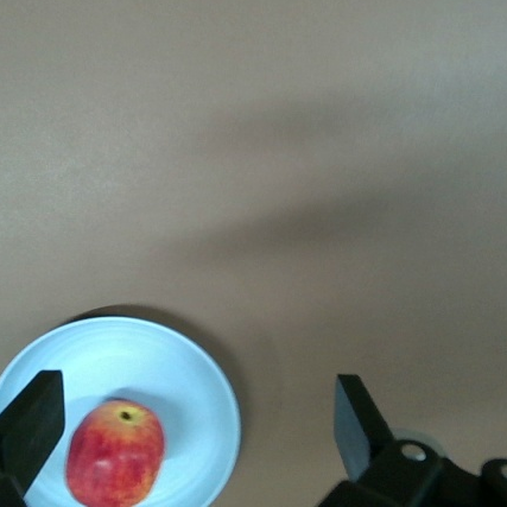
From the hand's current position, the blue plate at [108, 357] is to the left.
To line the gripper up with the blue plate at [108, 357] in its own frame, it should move 0.09 metres left and 0.06 metres down.
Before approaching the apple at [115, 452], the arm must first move 0.07 metres left and 0.11 metres down.
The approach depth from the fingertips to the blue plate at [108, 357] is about 0.20 metres.
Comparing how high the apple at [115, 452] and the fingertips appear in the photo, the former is lower.
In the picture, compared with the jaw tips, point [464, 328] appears higher.
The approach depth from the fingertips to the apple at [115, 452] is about 0.15 metres.
